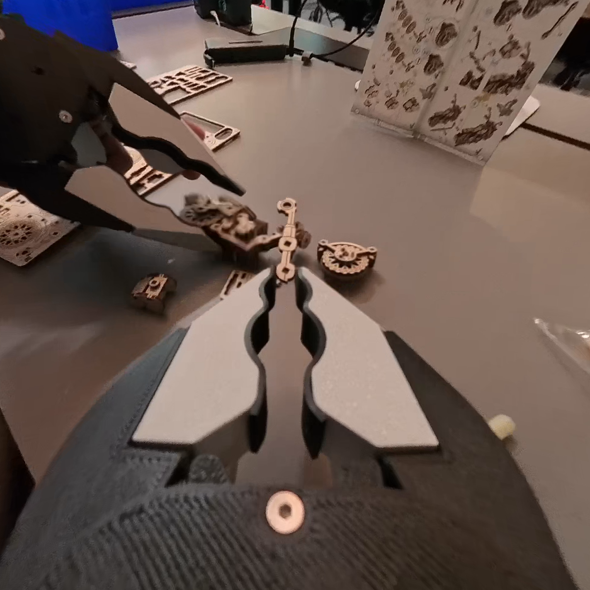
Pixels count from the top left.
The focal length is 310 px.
1. Pixel 333,189 — depth?
12.1 inches.
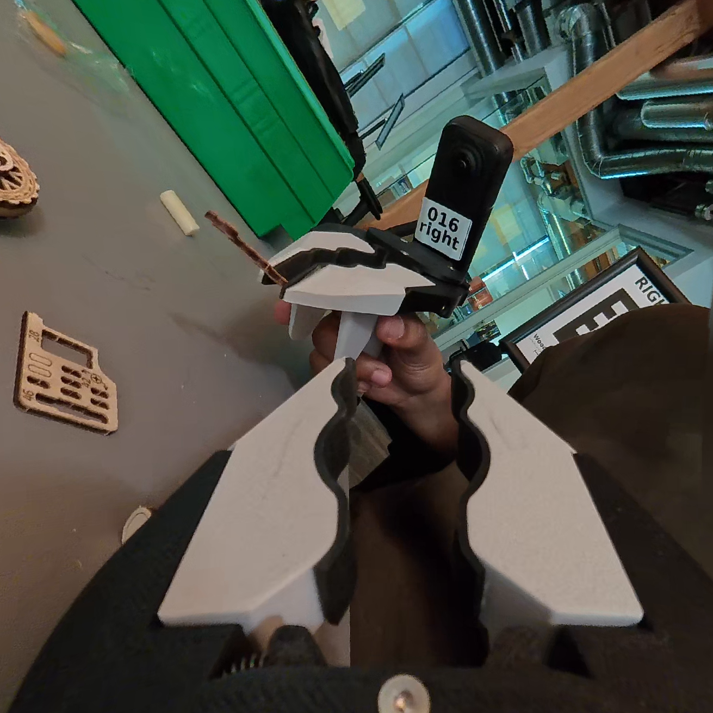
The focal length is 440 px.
2. Pixel 522,613 — depth?
2.3 inches.
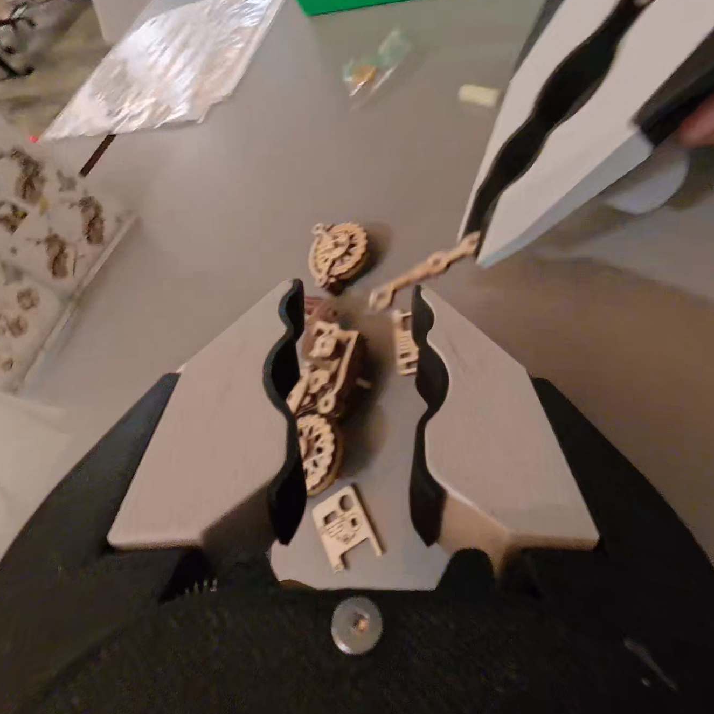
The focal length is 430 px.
3. Pixel 568,209 — depth?
5.6 inches.
